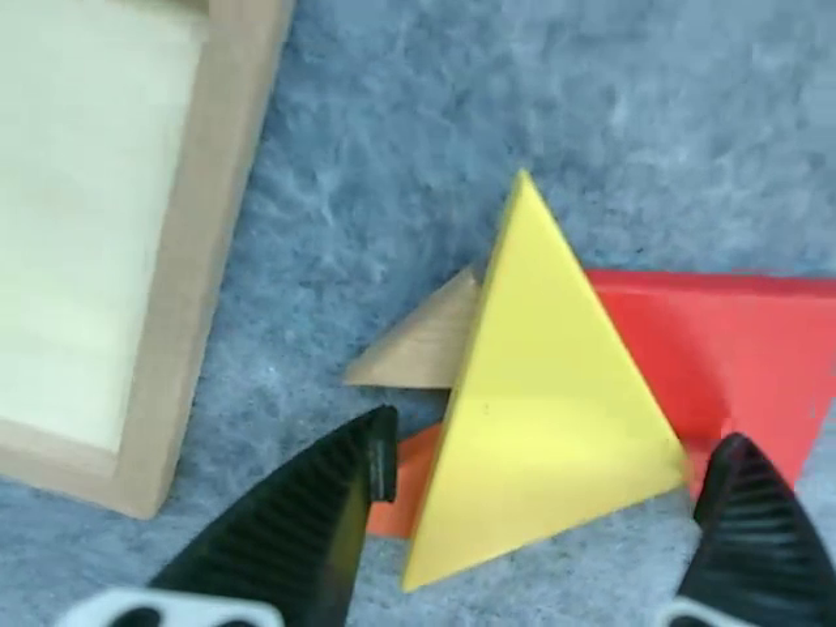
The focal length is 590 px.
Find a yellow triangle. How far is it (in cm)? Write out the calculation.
Location: (558, 438)
Edges: (458, 379), (677, 440)
Span in pixels = √((677 − 458)² + (440 − 379)²) = 227 px
True span ≈ 4.3 cm
Depth = focal length × true span / span in pixels = 590 × 4.3 / 227 = 11.2 cm
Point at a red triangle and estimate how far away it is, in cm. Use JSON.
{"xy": [733, 352], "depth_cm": 11.0}
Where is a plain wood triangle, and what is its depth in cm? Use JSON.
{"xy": [419, 353], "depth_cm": 11.2}
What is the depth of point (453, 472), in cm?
11.5
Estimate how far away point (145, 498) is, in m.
0.13
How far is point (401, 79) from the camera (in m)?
0.10
